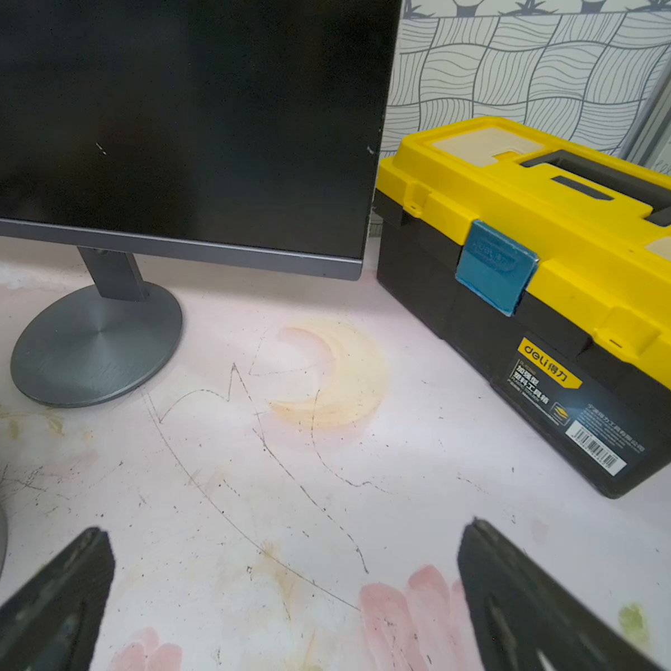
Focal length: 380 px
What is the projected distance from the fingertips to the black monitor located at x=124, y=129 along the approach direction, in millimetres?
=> 198mm
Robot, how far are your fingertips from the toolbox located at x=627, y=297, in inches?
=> 11.3in
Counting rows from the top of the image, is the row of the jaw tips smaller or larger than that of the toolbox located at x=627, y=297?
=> larger
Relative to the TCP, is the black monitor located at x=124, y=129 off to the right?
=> no
